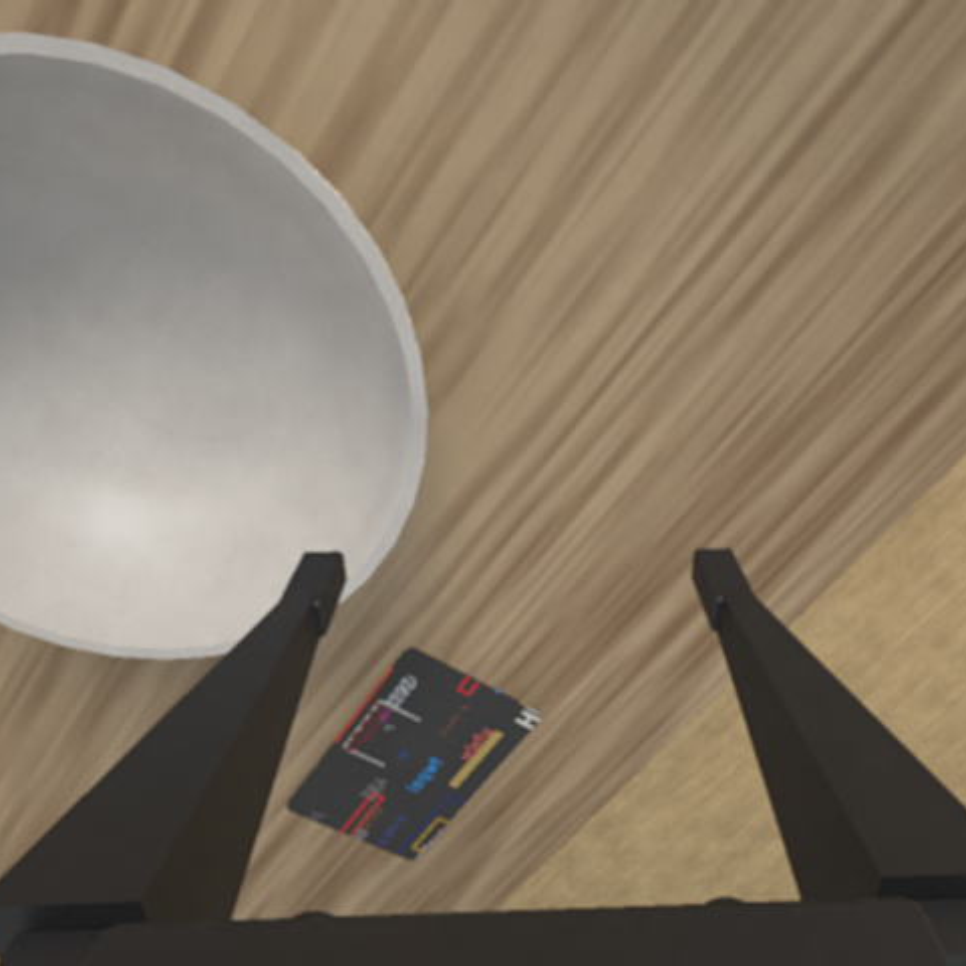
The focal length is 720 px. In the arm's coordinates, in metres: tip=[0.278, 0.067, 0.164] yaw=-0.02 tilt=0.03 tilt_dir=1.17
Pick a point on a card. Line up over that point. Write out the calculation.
Card: at (413, 755)
Going straight down, the gripper lands at: (518, 426)
Offset right in the picture ≈ -0.038 m
Offset up in the picture ≈ -0.122 m
Picture right, in the arm's axes = (cos(yaw), sin(yaw)) = (cos(-0.02), sin(-0.02)) = (1.000, -0.020)
Picture up, in the arm's axes = (-sin(yaw), cos(yaw)) = (0.020, 1.000)
Move = offset right · picture right + offset up · picture up = -0.038 · (1.000, -0.020) + (-0.122) · (0.020, 1.000) = (-0.040, -0.121) m
Goal = tip + move = (0.278, 0.067) + (-0.040, -0.121) = (0.238, -0.054) m
Distance to move = √((-0.040)² + (-0.121)²) = 0.127 m
Already lined up (within 0.02 m)? 0.127 ≥ 0.02, so no
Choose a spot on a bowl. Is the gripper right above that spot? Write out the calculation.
Bowl: at (141, 353)
Going straight down, the gripper lands at: (518, 426)
Offset right in the picture ≈ -0.096 m
Offset up in the picture ≈ 0.021 m
Picture right, in the arm's axes = (cos(yaw), sin(yaw)) = (cos(-0.02), sin(-0.02)) = (1.000, -0.020)
Picture up, in the arm's axes = (-sin(yaw), cos(yaw)) = (0.020, 1.000)
Move = offset right · picture right + offset up · picture up = -0.096 · (1.000, -0.020) + 0.021 · (0.020, 1.000) = (-0.096, 0.023) m
Goal = tip + move = (0.278, 0.067) + (-0.096, 0.023) = (0.182, 0.090) m
Distance to move = √((-0.096)² + 0.023²) = 0.099 m
Lined up (within 0.02 m)? 0.099 ≥ 0.02, so no
